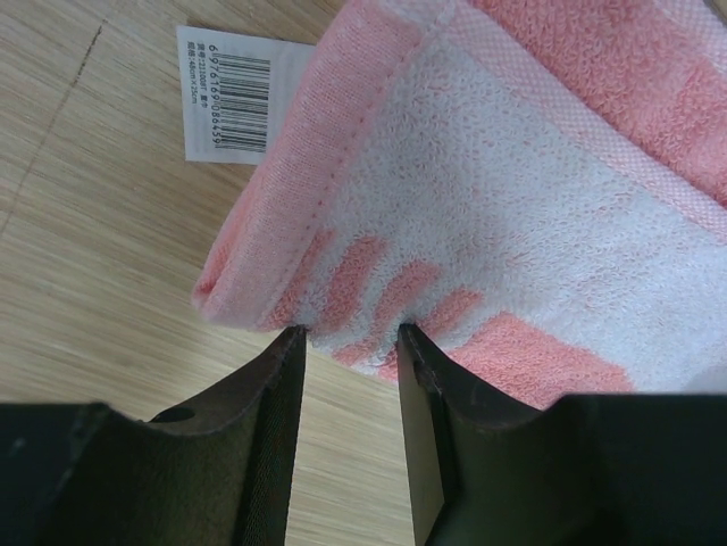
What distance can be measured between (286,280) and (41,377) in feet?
0.373

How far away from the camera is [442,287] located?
0.139 metres

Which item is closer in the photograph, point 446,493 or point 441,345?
point 446,493

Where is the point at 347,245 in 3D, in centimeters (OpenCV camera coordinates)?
(-0.5, -0.9, 13.1)

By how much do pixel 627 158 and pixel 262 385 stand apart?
104mm

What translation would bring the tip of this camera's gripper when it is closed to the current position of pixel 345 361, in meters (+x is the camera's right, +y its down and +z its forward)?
(-0.003, 0.013, 0.013)

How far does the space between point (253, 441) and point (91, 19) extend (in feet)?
0.301

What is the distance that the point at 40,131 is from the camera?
10.8 cm

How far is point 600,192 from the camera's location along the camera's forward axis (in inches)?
4.64

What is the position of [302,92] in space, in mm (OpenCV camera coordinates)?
(-14, -42, 102)

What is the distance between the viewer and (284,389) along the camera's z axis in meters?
0.098

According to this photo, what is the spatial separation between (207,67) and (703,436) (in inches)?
4.18

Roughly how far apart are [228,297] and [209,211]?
0.032 m

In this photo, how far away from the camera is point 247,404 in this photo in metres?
0.078

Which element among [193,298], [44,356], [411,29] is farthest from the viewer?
[44,356]

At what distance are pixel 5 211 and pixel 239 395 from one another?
3.72 inches

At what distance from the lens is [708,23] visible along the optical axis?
0.091 meters

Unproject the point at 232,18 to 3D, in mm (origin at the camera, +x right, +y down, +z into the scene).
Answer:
(-28, -53, 92)

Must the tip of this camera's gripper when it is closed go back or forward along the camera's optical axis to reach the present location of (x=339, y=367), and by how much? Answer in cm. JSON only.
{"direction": "forward", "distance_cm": 1.9}

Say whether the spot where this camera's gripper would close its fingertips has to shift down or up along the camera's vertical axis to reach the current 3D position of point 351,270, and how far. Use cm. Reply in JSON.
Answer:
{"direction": "up", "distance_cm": 2.0}

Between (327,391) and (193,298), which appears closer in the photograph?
(193,298)

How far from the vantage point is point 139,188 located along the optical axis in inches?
4.66

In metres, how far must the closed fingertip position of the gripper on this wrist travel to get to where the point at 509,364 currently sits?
0.058

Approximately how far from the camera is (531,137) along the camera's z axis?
0.356 ft

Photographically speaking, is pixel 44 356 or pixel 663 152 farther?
pixel 44 356

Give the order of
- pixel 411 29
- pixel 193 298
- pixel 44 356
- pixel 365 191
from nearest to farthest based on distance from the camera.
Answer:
pixel 411 29, pixel 365 191, pixel 193 298, pixel 44 356

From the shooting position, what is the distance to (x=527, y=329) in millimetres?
148
